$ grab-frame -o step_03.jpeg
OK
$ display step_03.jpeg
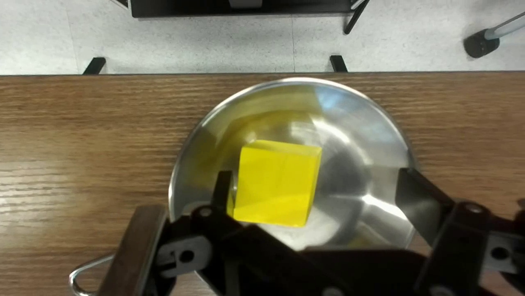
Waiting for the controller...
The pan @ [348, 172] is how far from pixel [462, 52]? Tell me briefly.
They're about 919 mm apart.
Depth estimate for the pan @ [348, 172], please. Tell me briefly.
Roughly 185 mm from the viewpoint.
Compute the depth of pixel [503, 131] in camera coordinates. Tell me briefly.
183 mm from the camera.
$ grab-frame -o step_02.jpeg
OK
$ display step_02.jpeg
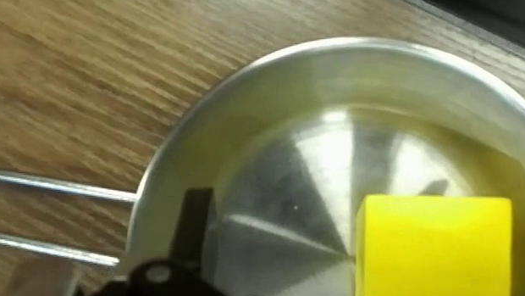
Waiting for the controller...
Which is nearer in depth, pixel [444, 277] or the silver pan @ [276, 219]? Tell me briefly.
Pixel [444, 277].
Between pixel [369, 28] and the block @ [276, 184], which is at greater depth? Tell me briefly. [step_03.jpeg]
pixel [369, 28]
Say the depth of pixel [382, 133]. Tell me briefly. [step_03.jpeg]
I'd estimate 165 mm.
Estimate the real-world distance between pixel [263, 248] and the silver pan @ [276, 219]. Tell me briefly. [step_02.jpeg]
About 10 mm, straight-line.
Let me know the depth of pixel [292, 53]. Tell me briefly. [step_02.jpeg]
I'd say 183 mm.
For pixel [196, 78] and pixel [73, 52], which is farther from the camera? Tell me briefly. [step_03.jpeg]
Probably pixel [73, 52].
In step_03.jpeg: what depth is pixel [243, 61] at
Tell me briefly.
It's about 855 mm away.
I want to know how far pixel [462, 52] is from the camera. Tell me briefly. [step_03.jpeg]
Estimated at 875 mm.
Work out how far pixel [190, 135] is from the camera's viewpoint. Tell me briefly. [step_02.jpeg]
Roughly 188 mm from the viewpoint.
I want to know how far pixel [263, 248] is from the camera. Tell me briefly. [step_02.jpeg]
About 197 mm from the camera.
